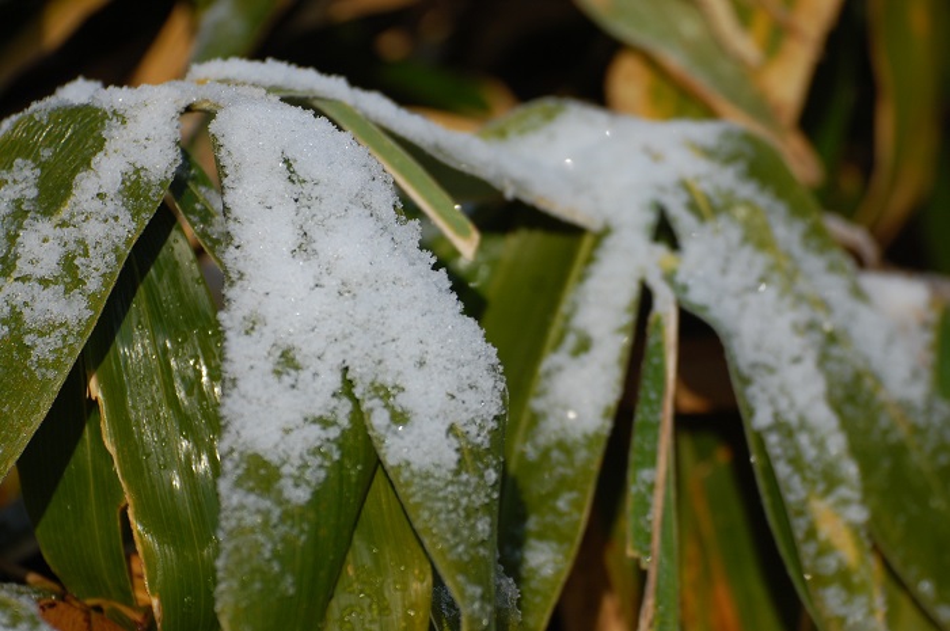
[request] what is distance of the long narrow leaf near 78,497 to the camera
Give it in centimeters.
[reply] 34.5 centimeters
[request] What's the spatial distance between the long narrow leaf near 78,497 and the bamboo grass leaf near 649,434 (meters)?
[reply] 0.168 meters
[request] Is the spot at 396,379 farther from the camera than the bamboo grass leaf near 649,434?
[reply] no
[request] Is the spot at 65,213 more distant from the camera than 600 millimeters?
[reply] no
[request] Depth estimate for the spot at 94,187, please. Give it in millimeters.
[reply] 338 millimeters
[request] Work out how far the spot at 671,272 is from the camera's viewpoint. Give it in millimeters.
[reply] 426 millimeters
